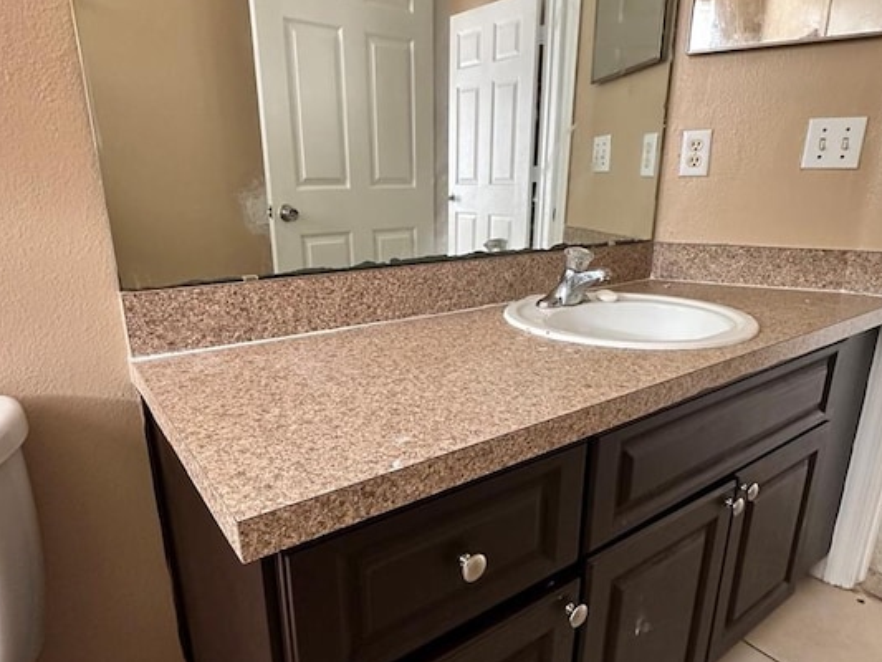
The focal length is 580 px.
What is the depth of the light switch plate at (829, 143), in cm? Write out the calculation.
Endpoints: (803, 143), (863, 143)
Actual size: about 13.9 cm
Size in the image = 863 - 803 = 60 px
Depth = focal length * actual size / size in the image = 580 * 13.9 / 60 = 134.4 cm
